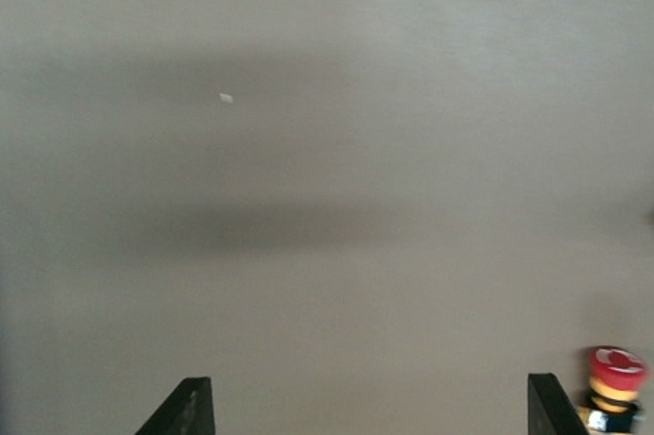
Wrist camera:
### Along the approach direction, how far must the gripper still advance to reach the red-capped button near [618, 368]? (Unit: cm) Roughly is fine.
20

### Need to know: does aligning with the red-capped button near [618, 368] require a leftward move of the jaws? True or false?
False

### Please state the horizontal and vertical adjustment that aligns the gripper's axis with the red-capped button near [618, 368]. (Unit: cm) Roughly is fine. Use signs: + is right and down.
(16, 9)

